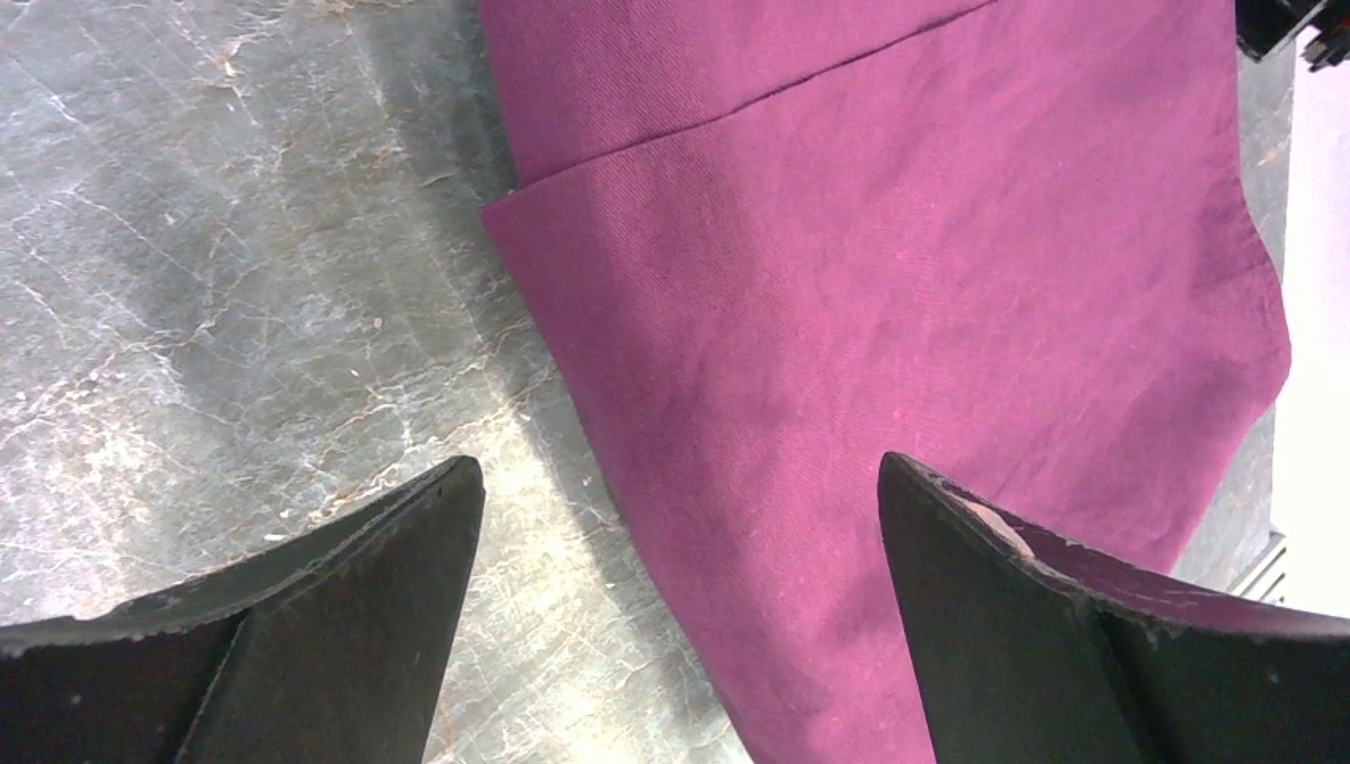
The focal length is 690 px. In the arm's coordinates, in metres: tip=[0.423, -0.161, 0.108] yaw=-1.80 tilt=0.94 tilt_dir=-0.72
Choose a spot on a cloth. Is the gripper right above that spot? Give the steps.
Cloth: at (874, 234)
Spot straight below the gripper: (524, 418)
Error right in the image ≈ 0.087 m
Error up in the image ≈ 0.058 m
Image right, in the arm's axes = (cos(yaw), sin(yaw)) = (cos(-1.80), sin(-1.80)) = (-0.227, -0.974)
Image up, in the arm's axes = (-sin(yaw), cos(yaw)) = (0.974, -0.227)
Move = error right × image right + error up × image up = 0.087 × (-0.227, -0.974) + 0.058 × (0.974, -0.227) = (0.037, -0.098) m
New position = tip + move = (0.423, -0.161) + (0.037, -0.098) = (0.460, -0.259) m
Length of the move = √(0.037² + (-0.098)²) = 0.105 m
Lined up (within 0.02 m)? 0.105 ≥ 0.02, so no
